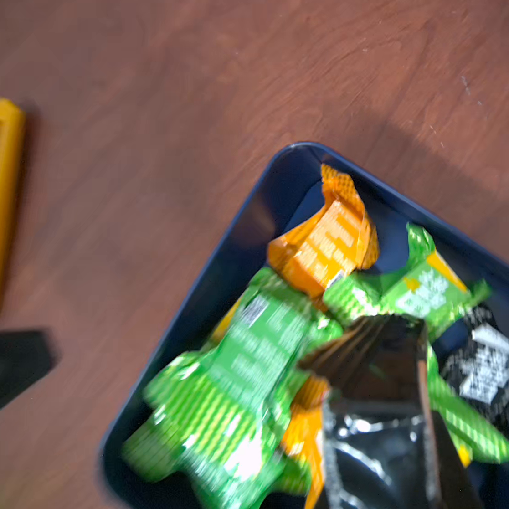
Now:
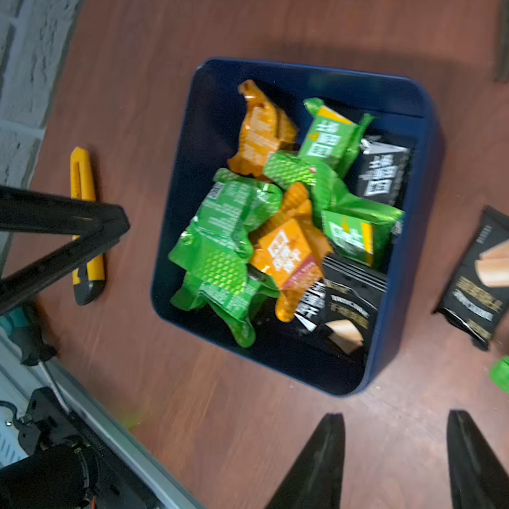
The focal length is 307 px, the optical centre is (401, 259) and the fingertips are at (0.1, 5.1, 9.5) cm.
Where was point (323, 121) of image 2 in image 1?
[430, 272]
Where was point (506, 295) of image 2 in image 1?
out of view
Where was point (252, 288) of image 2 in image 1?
[270, 473]
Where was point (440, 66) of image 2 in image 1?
out of view
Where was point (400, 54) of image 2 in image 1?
out of view
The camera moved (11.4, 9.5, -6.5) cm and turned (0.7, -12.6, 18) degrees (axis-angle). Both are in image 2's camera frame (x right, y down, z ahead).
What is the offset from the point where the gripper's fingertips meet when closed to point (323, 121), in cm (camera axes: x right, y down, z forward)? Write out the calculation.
Match in image 1: (430, 272)
Lens distortion: small
With the camera's turn undone = (430, 272) rotated by (-0.7, 12.6, -18) degrees = (503, 255)
Disparity in x = 503 - 323 = 180 px
Pixels from centre = 503 - 401 = 102 px
Depth = (focal length × move right - pixels from centre × move ahead) / disparity = (307 × 11.4 - 102 × (-6.5)) / 180 = (3499.8 - (-663)) / 180 = 4162.8 / 180 = 23.1 cm
Right of the camera ≈ -5.9 cm
Down from the camera ≈ -9.6 cm
Offset = (right, down, depth) - fingertips = (-5.9, -9.6, 23.1) - (0.1, 5.1, 9.5) = (-6.0, -14.7, 13.6) cm
Would the fingertips close on that exact spot? no
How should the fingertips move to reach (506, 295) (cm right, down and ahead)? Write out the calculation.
Match in image 1: out of view, so can't triangulate
Depth by eye ≈ 20.4 cm
Right of the camera ≈ 7.0 cm
Down from the camera ≈ 2.2 cm
Offset = (right, down, depth) - fingertips = (7.0, 2.2, 20.4) - (0.1, 5.1, 9.5) = (6.9, -2.9, 10.9) cm
Would the fingertips close on that exact spot? no
